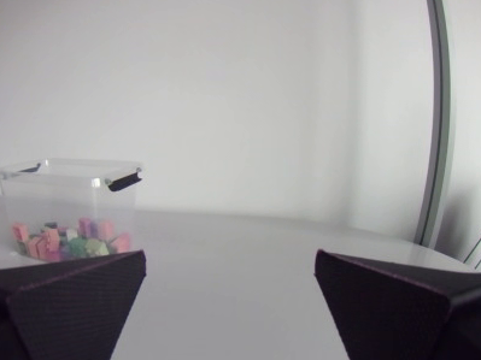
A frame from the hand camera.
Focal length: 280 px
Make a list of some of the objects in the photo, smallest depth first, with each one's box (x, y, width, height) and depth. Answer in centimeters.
1. colorful toy block: [86, 238, 22, 18]; 39.8 cm
2. colorful toy block: [69, 237, 18, 22]; 40.2 cm
3. colorful toy block: [43, 229, 17, 23]; 40.4 cm
4. colorful toy block: [12, 223, 17, 19]; 41.2 cm
5. colorful toy block: [36, 237, 12, 23]; 41.4 cm
6. colorful toy block: [96, 220, 20, 22]; 41.6 cm
7. colorful toy block: [111, 232, 20, 21]; 48.7 cm

